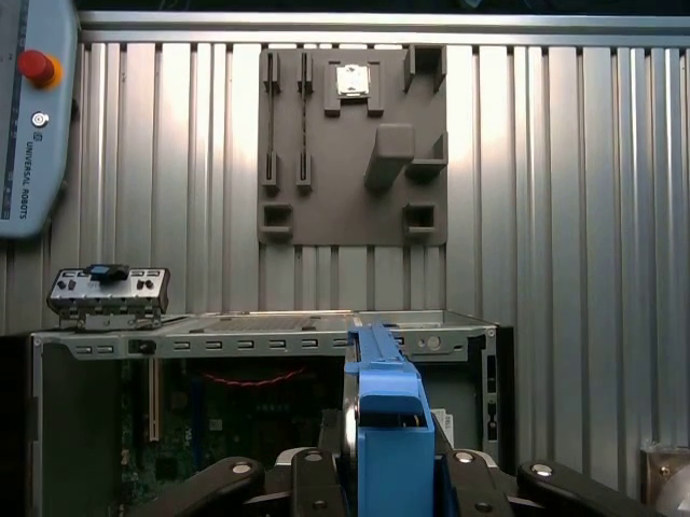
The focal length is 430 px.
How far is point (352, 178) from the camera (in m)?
0.467
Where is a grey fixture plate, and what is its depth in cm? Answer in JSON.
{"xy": [350, 141], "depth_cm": 46.8}
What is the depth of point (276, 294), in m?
0.466
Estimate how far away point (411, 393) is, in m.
0.115
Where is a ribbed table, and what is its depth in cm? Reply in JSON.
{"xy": [582, 215], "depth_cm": 47.7}
